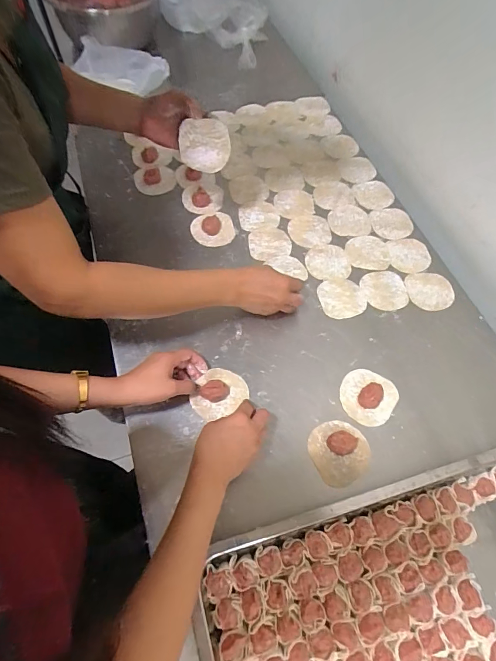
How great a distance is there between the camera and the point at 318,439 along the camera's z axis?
537mm

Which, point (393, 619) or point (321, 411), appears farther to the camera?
point (321, 411)

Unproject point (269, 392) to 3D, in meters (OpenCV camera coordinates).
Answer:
(0.032, 0.093, 0.571)

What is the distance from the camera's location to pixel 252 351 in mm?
602

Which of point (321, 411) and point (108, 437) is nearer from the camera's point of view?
point (321, 411)

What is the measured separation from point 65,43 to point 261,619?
1.50 meters

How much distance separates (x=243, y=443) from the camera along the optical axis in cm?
45.7

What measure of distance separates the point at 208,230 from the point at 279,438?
40.2 centimetres

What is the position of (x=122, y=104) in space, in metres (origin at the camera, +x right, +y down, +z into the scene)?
(-0.196, -0.353, 0.589)

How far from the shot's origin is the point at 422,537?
45.4 centimetres

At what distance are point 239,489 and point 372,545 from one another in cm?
17.4

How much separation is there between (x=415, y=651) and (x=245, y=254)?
596 millimetres

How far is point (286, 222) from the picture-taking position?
0.73 meters

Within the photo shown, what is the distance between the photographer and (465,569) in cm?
43.9

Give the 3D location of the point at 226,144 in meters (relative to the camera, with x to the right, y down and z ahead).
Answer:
(-0.035, -0.297, 0.602)

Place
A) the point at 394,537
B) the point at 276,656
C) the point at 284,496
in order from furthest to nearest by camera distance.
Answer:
1. the point at 284,496
2. the point at 394,537
3. the point at 276,656

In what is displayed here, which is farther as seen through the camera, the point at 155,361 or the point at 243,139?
the point at 243,139

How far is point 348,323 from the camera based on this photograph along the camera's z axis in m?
0.64

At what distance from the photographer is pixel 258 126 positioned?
86.8 centimetres

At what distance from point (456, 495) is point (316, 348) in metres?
0.27

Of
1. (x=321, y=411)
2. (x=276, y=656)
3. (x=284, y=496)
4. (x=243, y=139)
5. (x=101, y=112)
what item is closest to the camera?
(x=276, y=656)

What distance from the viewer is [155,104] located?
589 mm

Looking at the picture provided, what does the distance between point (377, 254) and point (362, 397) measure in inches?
11.26
